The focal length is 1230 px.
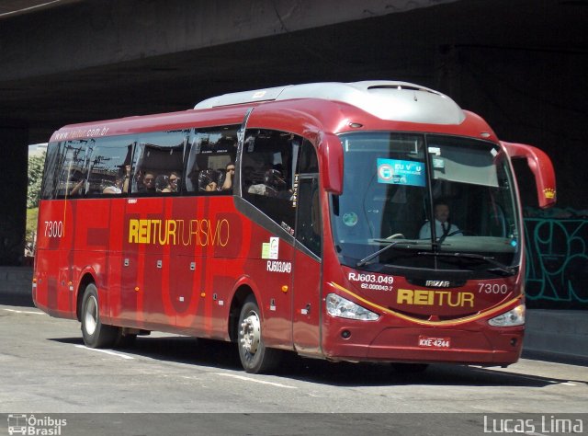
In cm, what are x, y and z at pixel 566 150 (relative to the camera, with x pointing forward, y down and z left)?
(2570, -141, -568)

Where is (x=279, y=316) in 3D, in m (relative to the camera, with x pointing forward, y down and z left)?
(13.98, 1.12, 0.16)

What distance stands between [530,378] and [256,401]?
4578 millimetres

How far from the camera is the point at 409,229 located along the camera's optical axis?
13.3m

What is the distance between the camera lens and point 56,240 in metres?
20.0

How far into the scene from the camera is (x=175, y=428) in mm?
9984

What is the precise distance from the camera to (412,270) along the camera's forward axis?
13242 millimetres

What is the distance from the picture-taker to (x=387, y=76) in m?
29.9

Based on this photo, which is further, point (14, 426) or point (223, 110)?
point (223, 110)

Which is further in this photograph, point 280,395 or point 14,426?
point 280,395

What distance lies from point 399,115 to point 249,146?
2.14 meters

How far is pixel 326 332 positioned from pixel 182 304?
367 centimetres

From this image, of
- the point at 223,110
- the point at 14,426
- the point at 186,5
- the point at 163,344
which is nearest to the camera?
the point at 14,426

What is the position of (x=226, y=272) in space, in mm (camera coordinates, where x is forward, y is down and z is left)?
(15258, 676, 836)

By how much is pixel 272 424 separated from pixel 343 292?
306 centimetres

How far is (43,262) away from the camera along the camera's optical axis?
20.4 m

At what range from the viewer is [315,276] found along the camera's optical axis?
13.4 meters

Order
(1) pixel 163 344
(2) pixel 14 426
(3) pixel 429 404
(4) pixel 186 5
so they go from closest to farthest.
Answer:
1. (2) pixel 14 426
2. (3) pixel 429 404
3. (1) pixel 163 344
4. (4) pixel 186 5

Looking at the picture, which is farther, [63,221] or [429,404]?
[63,221]

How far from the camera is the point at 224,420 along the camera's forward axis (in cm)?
1045

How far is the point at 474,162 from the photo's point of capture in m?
13.9

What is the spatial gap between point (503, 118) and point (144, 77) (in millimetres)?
10208

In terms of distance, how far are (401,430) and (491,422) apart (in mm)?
1012
